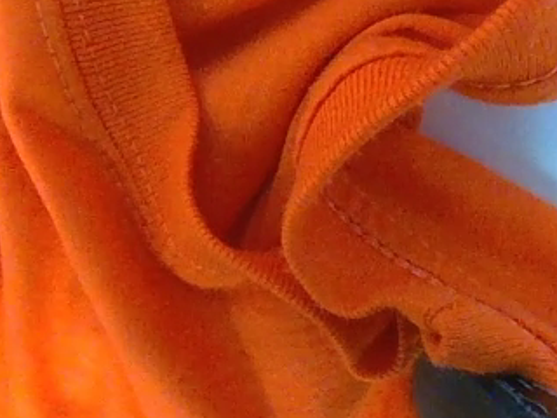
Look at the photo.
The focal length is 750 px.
Input: Need depth of the spot at <206, 263> from the camera. Answer in mm.
Output: about 134mm
Input: What distance separates the spot at <436, 303> from the camera? Answer in mm.
Output: about 122mm
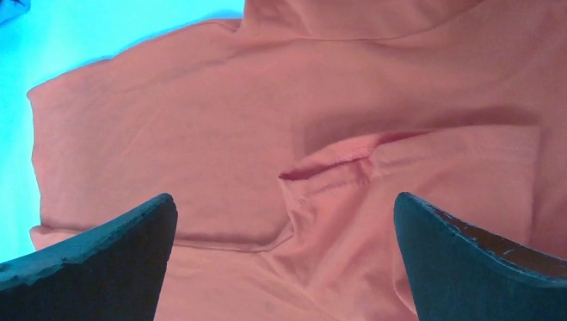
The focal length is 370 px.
Input: Need depth of the spot at <134, 298> from the camera. Answer in mm.
Output: about 110mm
Input: What distance separates the spot at <110, 105> from the camera? Answer in mm.
Output: about 394mm
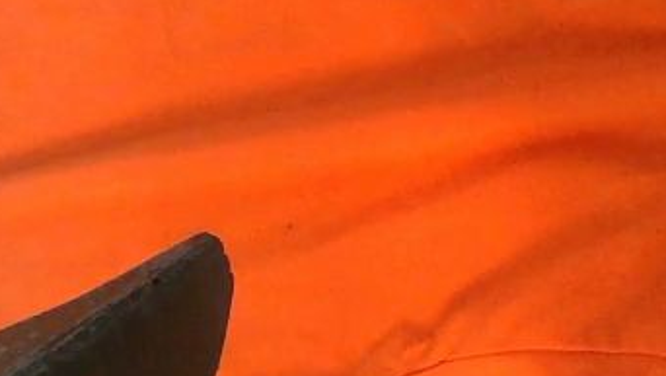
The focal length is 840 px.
Input: Need depth of the spot at <425, 349> from the camera. Answer in mm.
Output: about 284mm
Input: What distance separates the spot at <575, 199> from the camera? Answer in mm.
Output: about 248mm
